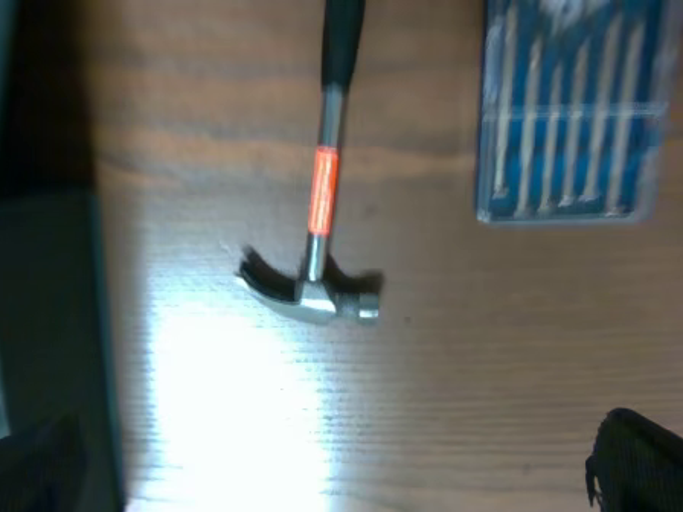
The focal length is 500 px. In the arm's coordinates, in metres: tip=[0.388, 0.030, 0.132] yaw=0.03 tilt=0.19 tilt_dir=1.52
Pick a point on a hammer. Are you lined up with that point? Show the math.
Hammer: pixel (314, 297)
Spot straight below the gripper: (310, 280)
Error right in the picture ≈ 0.002 m
Error up in the picture ≈ -0.008 m
Picture right, in the arm's axes = (cos(yaw), sin(yaw)) = (cos(0.03), sin(0.03)) = (1.000, 0.030)
Picture up, in the arm's axes = (-sin(yaw), cos(yaw)) = (-0.030, 1.000)
Move = error right × picture right + error up × picture up = 0.002 × (1.000, 0.030) + (-0.008) × (-0.030, 1.000) = (0.002, -0.008) m
Goal = tip + move = (0.388, 0.030) + (0.002, -0.008) = (0.390, 0.022) m
Distance to move = √(0.002² + (-0.008)²) = 0.008 m
Lined up (within 0.02 m)? 0.008 < 0.02, so yes
